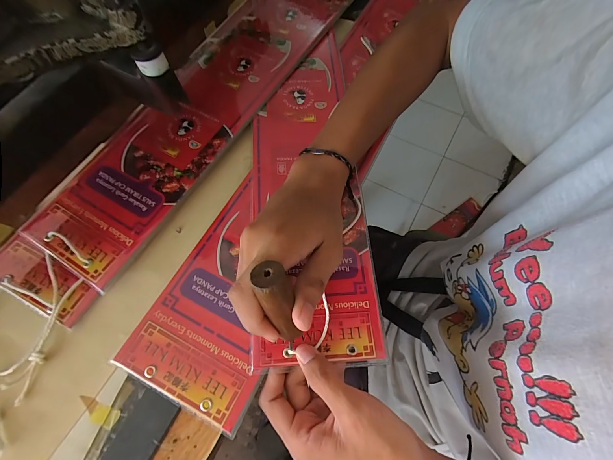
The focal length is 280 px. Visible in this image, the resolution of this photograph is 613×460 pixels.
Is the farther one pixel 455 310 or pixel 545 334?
pixel 455 310

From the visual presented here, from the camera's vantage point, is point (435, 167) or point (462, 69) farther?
point (435, 167)

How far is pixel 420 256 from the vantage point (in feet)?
1.517

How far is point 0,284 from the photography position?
0.244 meters

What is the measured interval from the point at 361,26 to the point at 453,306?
0.392 m

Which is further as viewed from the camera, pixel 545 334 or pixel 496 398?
pixel 496 398

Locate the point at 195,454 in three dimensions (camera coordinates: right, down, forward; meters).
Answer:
(-0.079, 0.160, 0.204)

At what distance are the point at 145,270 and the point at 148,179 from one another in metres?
0.091

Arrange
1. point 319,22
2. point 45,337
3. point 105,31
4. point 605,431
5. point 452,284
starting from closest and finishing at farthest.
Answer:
point 605,431 → point 105,31 → point 45,337 → point 452,284 → point 319,22

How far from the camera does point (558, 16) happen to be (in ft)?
0.747

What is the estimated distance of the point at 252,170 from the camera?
0.284m

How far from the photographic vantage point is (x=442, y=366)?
31.6cm

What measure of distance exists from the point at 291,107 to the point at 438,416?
1.327ft

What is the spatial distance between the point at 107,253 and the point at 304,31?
34.6 cm

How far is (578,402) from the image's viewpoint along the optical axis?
16.5 cm

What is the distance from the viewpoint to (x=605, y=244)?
16.9 cm

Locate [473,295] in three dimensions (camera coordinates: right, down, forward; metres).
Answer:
(0.179, 0.070, 0.305)

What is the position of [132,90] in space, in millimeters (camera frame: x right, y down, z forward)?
(-149, -120, 244)

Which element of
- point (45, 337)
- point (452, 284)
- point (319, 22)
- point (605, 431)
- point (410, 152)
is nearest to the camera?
point (605, 431)

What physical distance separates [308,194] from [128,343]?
18.3cm

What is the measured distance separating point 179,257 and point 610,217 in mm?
319

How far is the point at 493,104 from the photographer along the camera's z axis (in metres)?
0.290

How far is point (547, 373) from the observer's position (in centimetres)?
18.5
